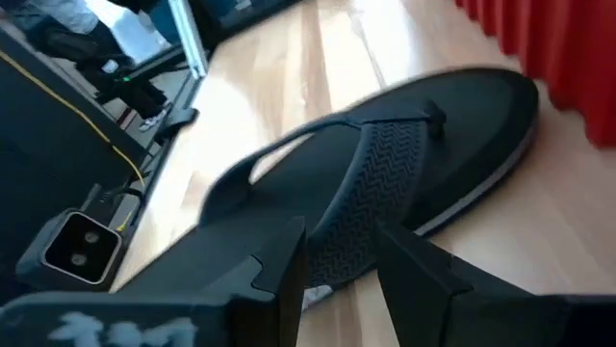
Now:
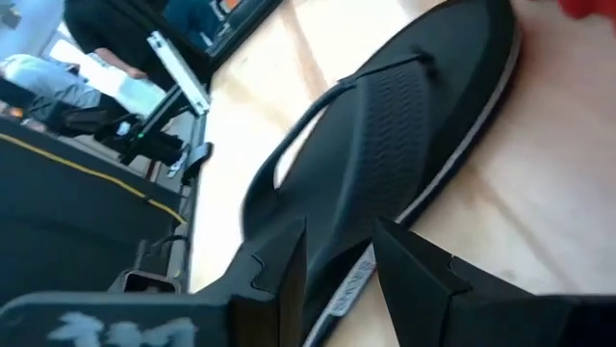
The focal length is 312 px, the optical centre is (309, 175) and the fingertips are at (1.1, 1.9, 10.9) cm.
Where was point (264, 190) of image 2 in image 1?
[235, 184]
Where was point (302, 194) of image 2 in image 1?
[275, 198]
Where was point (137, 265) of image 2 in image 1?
[84, 207]
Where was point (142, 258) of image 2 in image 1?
[92, 202]
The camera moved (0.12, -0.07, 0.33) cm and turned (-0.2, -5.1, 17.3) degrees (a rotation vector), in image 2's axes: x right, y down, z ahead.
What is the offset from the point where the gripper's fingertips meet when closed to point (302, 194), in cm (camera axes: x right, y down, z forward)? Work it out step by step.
Same point in image 1: (275, 198)
Lens distortion: small
Corrected for the turn = (275, 198) rotated by (0.2, 5.1, -17.3) degrees = (311, 202)
Parallax in x = 311 - 302 = 9 px, too small to triangulate
Depth by eye ~ 19.7 cm
Right of the camera = (x - centre x) * depth / focal length = (302 - 309) * 19.7 / 312 = -0.4 cm
Down from the camera = (y - centre y) * depth / focal length = (194 - 175) * 19.7 / 312 = 1.2 cm
From the fingertips = (right, down, depth) - fingertips = (-0.4, 1.2, 19.7) - (1.1, 1.9, 10.9) = (-1.5, -0.7, 8.8) cm
Between the fingers? no
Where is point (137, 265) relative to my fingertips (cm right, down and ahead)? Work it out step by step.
Same point in image 1: (84, 207)
Lens distortion: small
Corrected for the turn = (84, 207) rotated by (0.2, 5.1, -17.3) degrees = (142, 262)
Parallax in x = 142 - 137 = 5 px, too small to triangulate
Depth by eye ~ 24.8 cm
Right of the camera ~ -13.9 cm
Down from the camera ~ 7.3 cm
From the fingertips = (right, down, depth) - fingertips = (-13.9, 7.3, 24.8) - (1.1, 1.9, 10.9) = (-15.0, 5.4, 13.9) cm
Between the fingers? no
